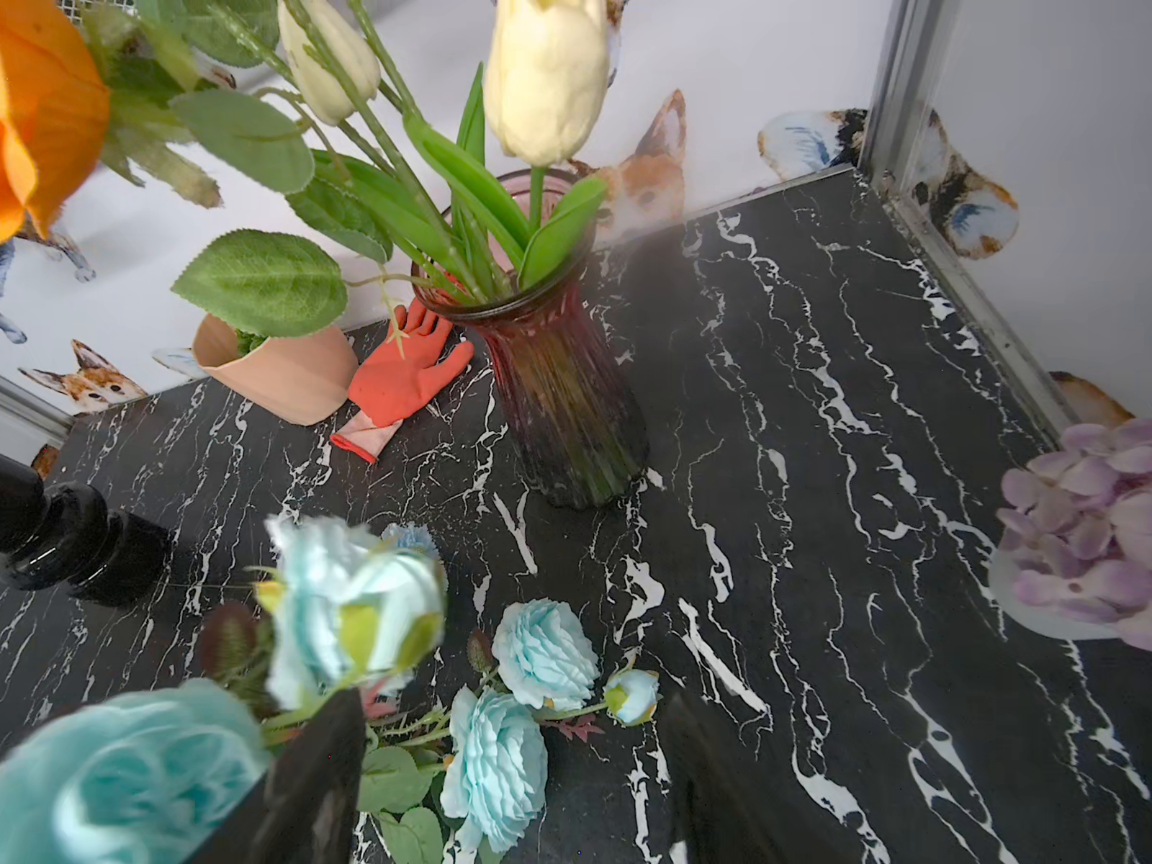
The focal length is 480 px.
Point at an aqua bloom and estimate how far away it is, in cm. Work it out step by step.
Location: (499, 769)
Endpoints: (449, 765), (546, 778)
Apparent span = sqrt((546 - 449)^2 + (778 - 765)^2) = 98 px
Physical span: about 5.7 cm
Distance = focal length * physical span / apparent span = 480 * 5.7 / 98 = 27.9 cm
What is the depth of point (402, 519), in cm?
44.9
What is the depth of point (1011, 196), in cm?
36.6
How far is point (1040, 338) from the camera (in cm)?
36.1
